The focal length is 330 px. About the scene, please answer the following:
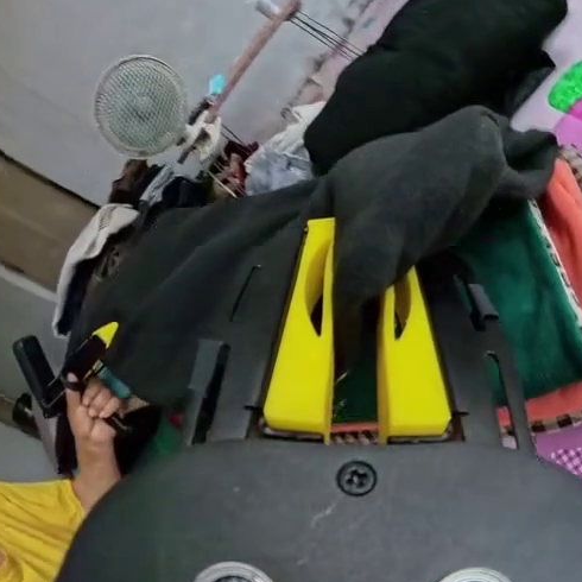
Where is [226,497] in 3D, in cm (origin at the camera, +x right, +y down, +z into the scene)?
(-1.1, 3.4, 4.9)

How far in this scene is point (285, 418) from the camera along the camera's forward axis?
6.5cm

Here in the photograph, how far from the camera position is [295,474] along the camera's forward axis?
2.00 inches

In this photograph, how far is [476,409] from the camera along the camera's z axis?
60 millimetres

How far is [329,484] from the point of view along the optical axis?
4.9 cm

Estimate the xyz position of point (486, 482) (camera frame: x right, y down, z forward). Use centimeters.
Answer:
(3.0, 3.4, 4.5)

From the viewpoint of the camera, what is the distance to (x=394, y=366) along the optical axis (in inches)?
2.75

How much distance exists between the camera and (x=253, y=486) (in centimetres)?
5.0

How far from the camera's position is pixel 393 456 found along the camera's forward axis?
0.166ft

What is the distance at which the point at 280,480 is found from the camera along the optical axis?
5.1 centimetres

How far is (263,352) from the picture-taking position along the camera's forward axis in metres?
0.076

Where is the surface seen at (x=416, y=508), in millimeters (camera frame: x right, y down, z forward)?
(18, 35, 44)
